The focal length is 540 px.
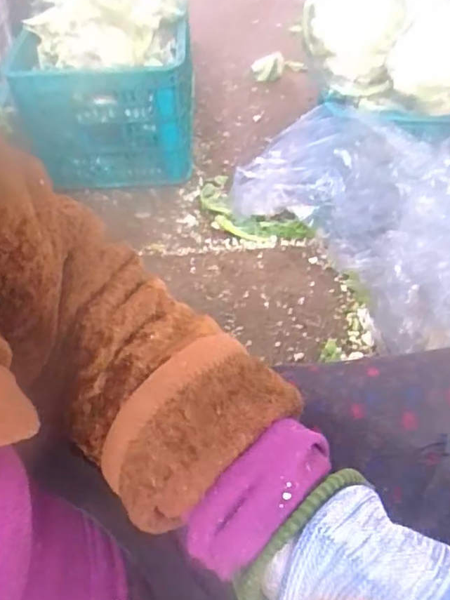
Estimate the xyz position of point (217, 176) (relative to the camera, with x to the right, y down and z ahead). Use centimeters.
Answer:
(-1.8, -27.1, 118.6)

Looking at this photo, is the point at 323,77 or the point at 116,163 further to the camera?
the point at 116,163

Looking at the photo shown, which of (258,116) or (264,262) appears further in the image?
(258,116)

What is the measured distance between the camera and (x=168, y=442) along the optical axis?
0.244m

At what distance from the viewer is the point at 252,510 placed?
0.228 meters

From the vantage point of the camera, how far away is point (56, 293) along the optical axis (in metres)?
0.245

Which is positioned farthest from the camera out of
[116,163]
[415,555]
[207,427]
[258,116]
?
[258,116]

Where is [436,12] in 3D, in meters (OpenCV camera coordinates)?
(0.323, -0.441, 0.849)

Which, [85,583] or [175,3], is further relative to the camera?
[175,3]

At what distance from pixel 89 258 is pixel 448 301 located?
508 mm

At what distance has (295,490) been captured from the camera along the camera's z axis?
229 millimetres

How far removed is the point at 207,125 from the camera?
1.378 m

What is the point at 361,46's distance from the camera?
83.3 cm

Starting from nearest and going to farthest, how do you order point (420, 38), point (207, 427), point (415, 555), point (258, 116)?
point (415, 555), point (207, 427), point (420, 38), point (258, 116)

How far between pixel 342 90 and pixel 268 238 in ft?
0.998

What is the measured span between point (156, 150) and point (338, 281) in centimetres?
49.2

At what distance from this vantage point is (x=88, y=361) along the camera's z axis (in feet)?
0.871

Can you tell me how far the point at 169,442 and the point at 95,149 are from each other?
98.6cm

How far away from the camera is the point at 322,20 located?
2.721 ft

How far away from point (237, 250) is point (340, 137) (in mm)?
297

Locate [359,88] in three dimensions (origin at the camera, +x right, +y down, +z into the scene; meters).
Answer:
(0.211, -0.335, 0.870)

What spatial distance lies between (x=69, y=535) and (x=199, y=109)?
1.311 meters

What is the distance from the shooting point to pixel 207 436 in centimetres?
24.2
